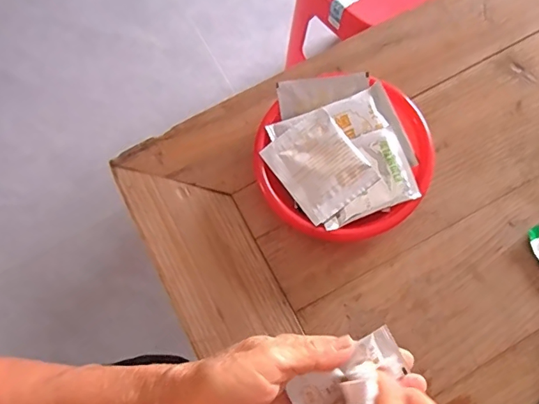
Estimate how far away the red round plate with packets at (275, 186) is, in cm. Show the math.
Endpoints: (252, 160), (435, 160)
True span: about 15.1 cm
Span in the image = 435 - 252 = 183 px
Focal length: about 480 px
Depth = focal length * true span / span in the image = 480 * 15.1 / 183 = 39.6 cm
